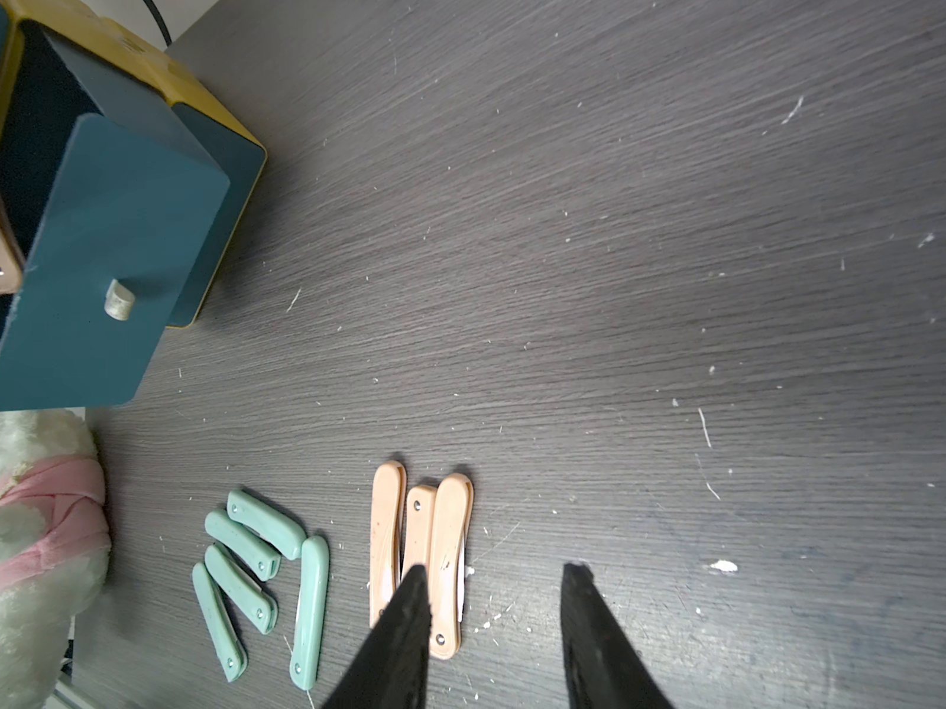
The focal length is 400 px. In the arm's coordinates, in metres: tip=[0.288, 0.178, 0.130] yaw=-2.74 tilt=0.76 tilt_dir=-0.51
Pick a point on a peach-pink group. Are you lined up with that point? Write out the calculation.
Peach-pink group: pixel (386, 527)
Where the gripper would land if lowered vertically: (509, 583)
Offset right in the image ≈ -0.152 m
Offset up in the image ≈ -0.035 m (measured parallel to the ground, though from here the point appears above the landing spot)
Image right, in the arm's axes = (cos(yaw), sin(yaw)) = (cos(-2.74), sin(-2.74)) = (-0.920, -0.391)
Image up, in the arm's axes = (-sin(yaw), cos(yaw)) = (0.391, -0.920)
Move = offset right × image right + offset up × image up = -0.152 × (-0.920, -0.391) + (-0.035) × (0.391, -0.920) = (0.126, 0.092) m
New position = tip + move = (0.288, 0.178) + (0.126, 0.092) = (0.414, 0.270) m
Distance to move = √(0.126² + 0.092²) = 0.156 m
Lined up (within 0.02 m)? 0.156 ≥ 0.02, so no
